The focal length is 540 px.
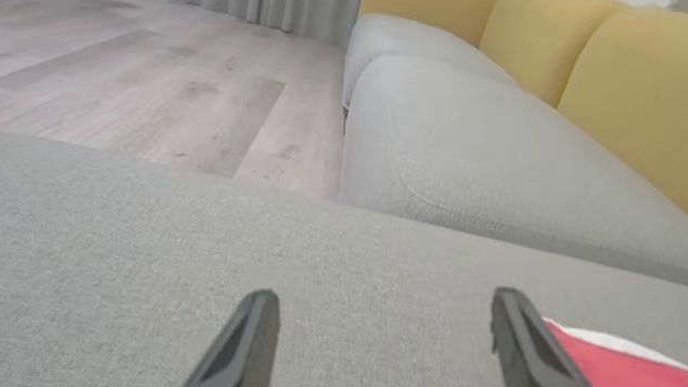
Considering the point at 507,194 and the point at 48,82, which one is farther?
the point at 48,82

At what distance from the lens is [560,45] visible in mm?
1738

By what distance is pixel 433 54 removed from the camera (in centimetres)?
173.0

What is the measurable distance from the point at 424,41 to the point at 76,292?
1.879m

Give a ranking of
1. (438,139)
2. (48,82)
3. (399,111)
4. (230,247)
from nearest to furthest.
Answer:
(230,247) → (438,139) → (399,111) → (48,82)

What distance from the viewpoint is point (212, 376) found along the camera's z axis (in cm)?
8.2

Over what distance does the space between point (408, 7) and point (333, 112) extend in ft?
3.129

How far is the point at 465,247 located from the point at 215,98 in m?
1.666

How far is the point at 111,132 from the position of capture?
1.473 metres

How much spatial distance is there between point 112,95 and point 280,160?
22.75 inches

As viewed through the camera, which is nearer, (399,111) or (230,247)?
(230,247)

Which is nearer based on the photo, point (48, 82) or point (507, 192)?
point (507, 192)

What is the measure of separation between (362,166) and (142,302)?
645 millimetres

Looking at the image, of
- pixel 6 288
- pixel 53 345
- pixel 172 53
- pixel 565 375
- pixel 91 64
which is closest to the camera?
pixel 565 375

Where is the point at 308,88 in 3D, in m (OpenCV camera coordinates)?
(-0.151, -0.460, 2.462)

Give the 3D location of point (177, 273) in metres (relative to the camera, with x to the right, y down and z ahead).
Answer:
(-0.096, 0.047, 0.314)

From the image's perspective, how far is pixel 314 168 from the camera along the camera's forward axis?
5.243 feet

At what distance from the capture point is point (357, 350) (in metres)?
0.284

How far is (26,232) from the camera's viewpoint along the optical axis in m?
0.324

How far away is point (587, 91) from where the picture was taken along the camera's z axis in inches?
58.99

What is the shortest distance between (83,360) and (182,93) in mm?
1791

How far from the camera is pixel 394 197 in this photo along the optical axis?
0.697 metres

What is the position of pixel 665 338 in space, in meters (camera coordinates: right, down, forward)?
(0.240, 0.107, 0.372)
